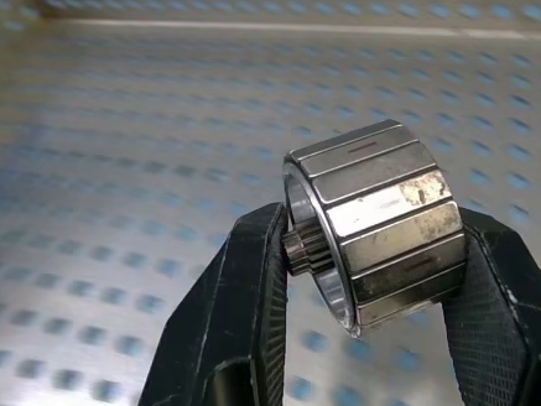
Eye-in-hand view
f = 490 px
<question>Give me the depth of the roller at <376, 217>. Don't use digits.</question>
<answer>eight centimetres</answer>
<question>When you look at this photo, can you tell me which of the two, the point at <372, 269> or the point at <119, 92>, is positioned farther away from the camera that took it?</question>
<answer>the point at <119, 92></answer>
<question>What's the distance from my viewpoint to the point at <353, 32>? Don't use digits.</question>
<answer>twenty-four centimetres</answer>
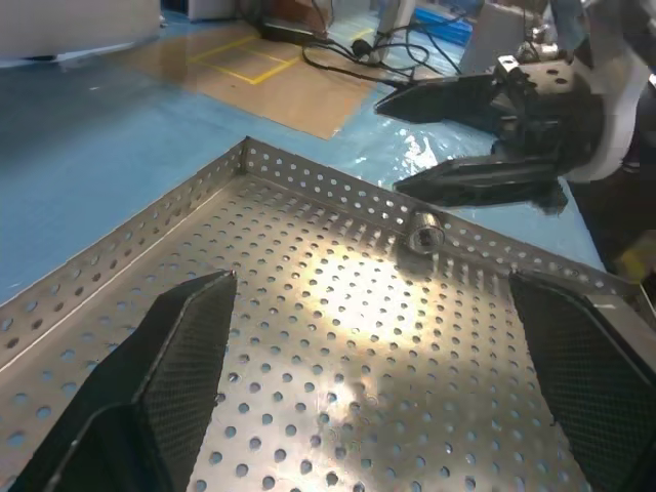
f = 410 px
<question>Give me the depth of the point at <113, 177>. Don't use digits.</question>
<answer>thirty-six centimetres</answer>
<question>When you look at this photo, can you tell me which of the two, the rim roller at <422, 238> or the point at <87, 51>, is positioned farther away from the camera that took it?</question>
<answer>the point at <87, 51></answer>
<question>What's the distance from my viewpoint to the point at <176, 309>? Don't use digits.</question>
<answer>seven centimetres</answer>
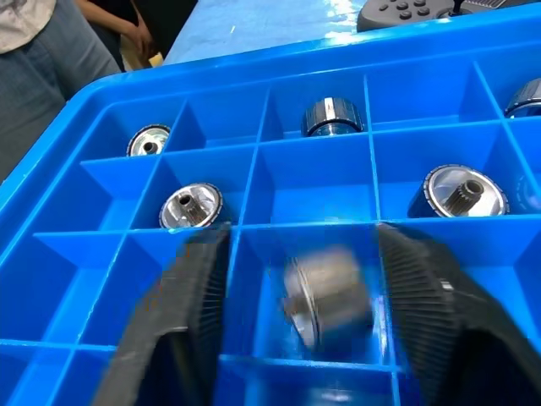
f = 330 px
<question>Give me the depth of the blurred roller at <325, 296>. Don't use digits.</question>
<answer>eleven centimetres</answer>
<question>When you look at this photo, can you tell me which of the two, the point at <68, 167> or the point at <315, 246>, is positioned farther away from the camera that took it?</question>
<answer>the point at <68, 167></answer>
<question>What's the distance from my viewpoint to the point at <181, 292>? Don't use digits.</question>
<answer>seven centimetres</answer>
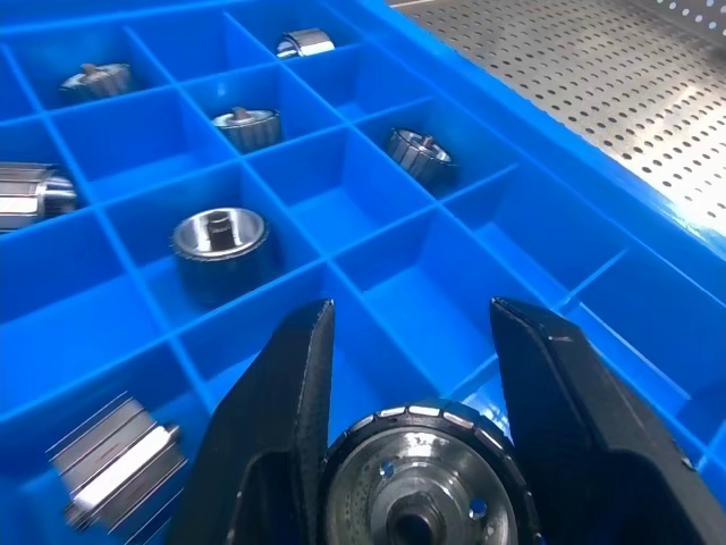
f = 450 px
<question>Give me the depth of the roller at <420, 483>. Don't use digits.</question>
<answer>seven centimetres</answer>
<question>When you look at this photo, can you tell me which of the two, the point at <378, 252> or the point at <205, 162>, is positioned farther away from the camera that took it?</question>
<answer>the point at <205, 162></answer>
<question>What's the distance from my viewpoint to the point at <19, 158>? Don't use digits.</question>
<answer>seventeen centimetres</answer>
